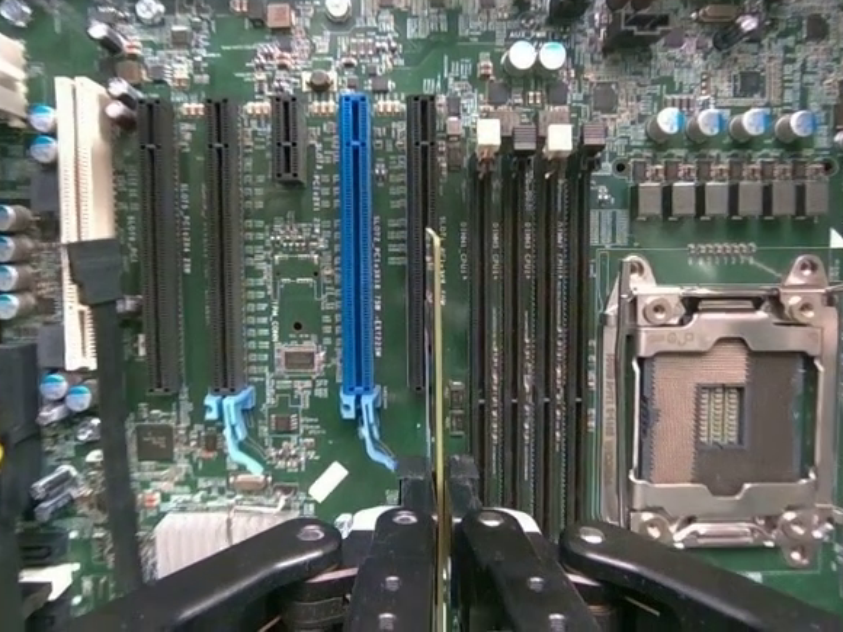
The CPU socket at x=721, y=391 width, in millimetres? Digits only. 77
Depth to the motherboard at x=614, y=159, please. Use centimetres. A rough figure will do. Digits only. 18
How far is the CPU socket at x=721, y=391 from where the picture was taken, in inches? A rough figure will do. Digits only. 7
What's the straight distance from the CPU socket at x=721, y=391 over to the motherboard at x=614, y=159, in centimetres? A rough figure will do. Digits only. 8
